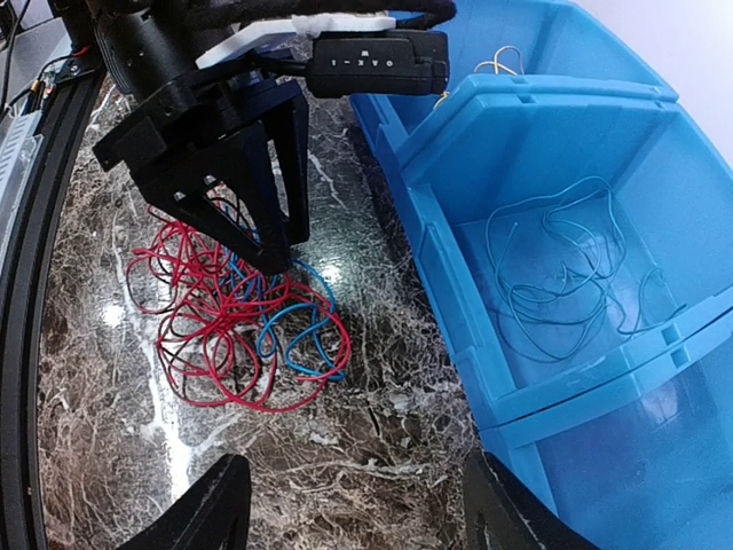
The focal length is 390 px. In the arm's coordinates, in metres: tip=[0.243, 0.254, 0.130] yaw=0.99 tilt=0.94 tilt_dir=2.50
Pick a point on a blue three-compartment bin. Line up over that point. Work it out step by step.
Blue three-compartment bin: at (561, 165)
Spot straight below the gripper: (339, 472)
Error right in the picture ≈ 0.150 m
Error up in the picture ≈ 0.183 m
Picture right, in the arm's axes = (cos(yaw), sin(yaw)) = (cos(0.99), sin(0.99)) = (0.549, 0.836)
Picture up, in the arm's axes = (-sin(yaw), cos(yaw)) = (-0.836, 0.549)
Move = error right × picture right + error up × picture up = 0.150 × (0.549, 0.836) + 0.183 × (-0.836, 0.549) = (-0.071, 0.226) m
New position = tip + move = (0.243, 0.254) + (-0.071, 0.226) = (0.172, 0.480) m
Length of the move = √((-0.071)² + 0.226²) = 0.237 m
Lined up to begin with (within 0.02 m)? 0.237 ≥ 0.02, so no
